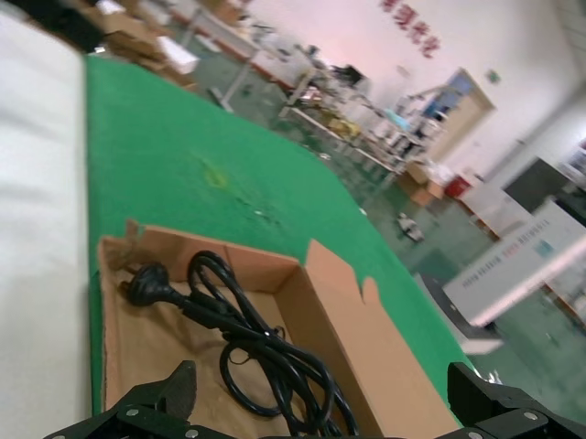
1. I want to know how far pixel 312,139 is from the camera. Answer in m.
4.41 meters
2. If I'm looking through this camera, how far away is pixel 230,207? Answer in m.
0.50 meters
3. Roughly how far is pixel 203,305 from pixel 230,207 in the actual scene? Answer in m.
0.23 meters
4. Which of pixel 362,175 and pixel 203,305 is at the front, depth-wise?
Pixel 203,305
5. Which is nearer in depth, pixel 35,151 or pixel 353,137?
Pixel 35,151
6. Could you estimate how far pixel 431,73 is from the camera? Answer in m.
5.30 meters
